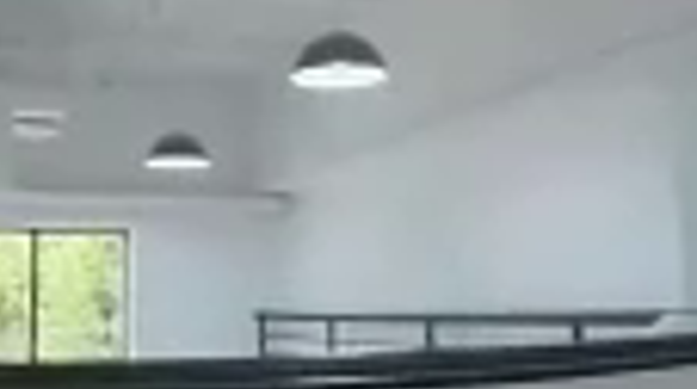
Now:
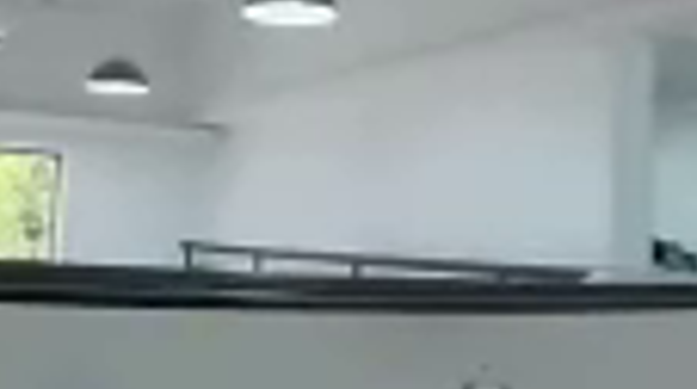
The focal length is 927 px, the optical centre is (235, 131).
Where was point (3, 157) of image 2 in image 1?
[72, 238]
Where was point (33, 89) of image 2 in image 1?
[95, 170]
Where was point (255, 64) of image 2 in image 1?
[317, 129]
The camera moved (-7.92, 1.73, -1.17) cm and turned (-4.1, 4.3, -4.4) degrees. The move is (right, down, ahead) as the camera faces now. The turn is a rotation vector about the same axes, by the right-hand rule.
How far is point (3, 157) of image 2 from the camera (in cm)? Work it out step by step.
Same point in image 1: (72, 238)
Lens distortion: small
Corrected for the turn = (72, 238) rotated by (4.1, -4.3, 4.4) degrees = (-5, 157)
Disparity in x = -5 - 3 = -8 px, too small to triangulate
Depth by eye ≈ 543.9 cm
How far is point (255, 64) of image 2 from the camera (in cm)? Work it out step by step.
Same point in image 1: (317, 129)
Lens distortion: small
Corrected for the turn = (317, 129) rotated by (4.1, -4.3, 4.4) degrees = (250, 66)
Disparity in x = 250 - 255 = -5 px, too small to triangulate
Depth by eye ≈ 637.4 cm
